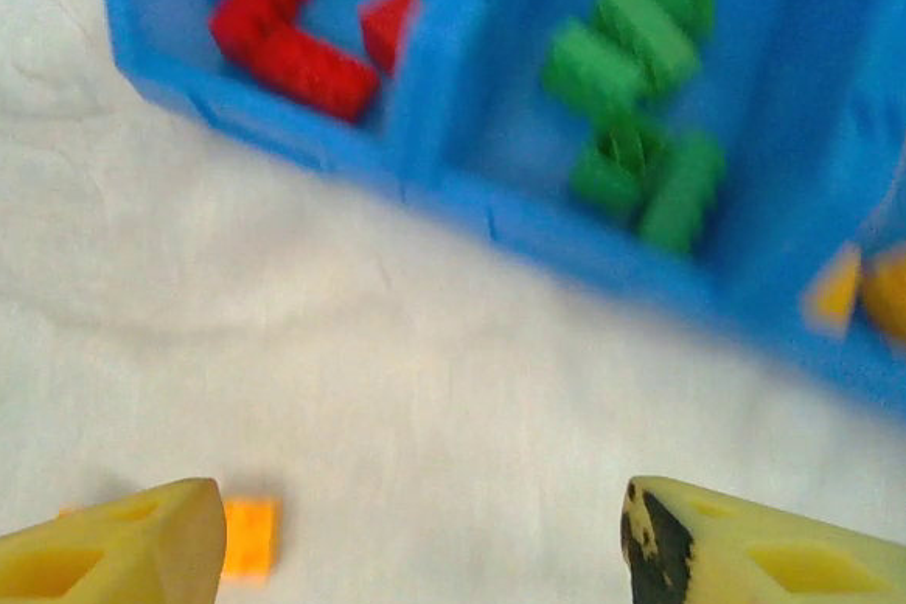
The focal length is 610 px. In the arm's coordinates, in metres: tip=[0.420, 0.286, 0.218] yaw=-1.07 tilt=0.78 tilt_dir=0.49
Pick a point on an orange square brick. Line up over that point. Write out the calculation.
Orange square brick: pixel (252, 519)
Where the gripper would land: (418, 491)
Offset right in the image ~ -0.073 m
Offset up in the image ~ -0.011 m
Image right, in the arm's axes = (cos(yaw), sin(yaw)) = (cos(-1.07), sin(-1.07)) = (0.480, -0.877)
Image up, in the arm's axes = (-sin(yaw), cos(yaw)) = (0.877, 0.480)
Move = offset right * image right + offset up * image up = -0.073 * (0.480, -0.877) + (-0.011) * (0.877, 0.480) = (-0.045, 0.059) m
Target = tip + move = (0.420, 0.286) + (-0.045, 0.059) = (0.375, 0.345) m
Length of the move = sqrt((-0.045)**2 + 0.059**2) = 0.074 m
Lined up to begin with (within 0.02 m)? 0.074 >= 0.02, so no
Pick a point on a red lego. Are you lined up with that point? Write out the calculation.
Red lego: pixel (300, 67)
Where the gripper would land: (418, 491)
Offset right in the image ~ -0.058 m
Offset up in the image ~ 0.207 m
Image right, in the arm's axes = (cos(yaw), sin(yaw)) = (cos(-1.07), sin(-1.07)) = (0.480, -0.877)
Image up, in the arm's axes = (-sin(yaw), cos(yaw)) = (0.877, 0.480)
Move = offset right * image right + offset up * image up = -0.058 * (0.480, -0.877) + 0.207 * (0.877, 0.480) = (0.154, 0.150) m
Target = tip + move = (0.420, 0.286) + (0.154, 0.150) = (0.574, 0.436) m
Length of the move = sqrt(0.154**2 + 0.150**2) = 0.215 m
Lined up (within 0.02 m)? 0.215 >= 0.02, so no
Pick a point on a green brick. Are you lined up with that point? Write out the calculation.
Green brick: pixel (628, 17)
Where the gripper would land: (418, 491)
Offset right in the image ~ 0.110 m
Offset up in the image ~ 0.226 m
Image right, in the arm's axes = (cos(yaw), sin(yaw)) = (cos(-1.07), sin(-1.07)) = (0.480, -0.877)
Image up, in the arm's axes = (-sin(yaw), cos(yaw)) = (0.877, 0.480)
Move = offset right * image right + offset up * image up = 0.110 * (0.480, -0.877) + 0.226 * (0.877, 0.480) = (0.251, 0.012) m
Target = tip + move = (0.420, 0.286) + (0.251, 0.012) = (0.671, 0.298) m
Length of the move = sqrt(0.251**2 + 0.012**2) = 0.251 m
Lined up (within 0.02 m)? 0.251 >= 0.02, so no
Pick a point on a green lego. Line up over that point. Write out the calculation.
Green lego: pixel (591, 75)
Where the gripper would land: (418, 491)
Offset right in the image ~ 0.088 m
Offset up in the image ~ 0.194 m
Image right, in the arm's axes = (cos(yaw), sin(yaw)) = (cos(-1.07), sin(-1.07)) = (0.480, -0.877)
Image up, in the arm's axes = (-sin(yaw), cos(yaw)) = (0.877, 0.480)
Move = offset right * image right + offset up * image up = 0.088 * (0.480, -0.877) + 0.194 * (0.877, 0.480) = (0.212, 0.016) m
Target = tip + move = (0.420, 0.286) + (0.212, 0.016) = (0.632, 0.302) m
Length of the move = sqrt(0.212**2 + 0.016**2) = 0.213 m
Lined up to begin with (within 0.02 m)? 0.213 >= 0.02, so no
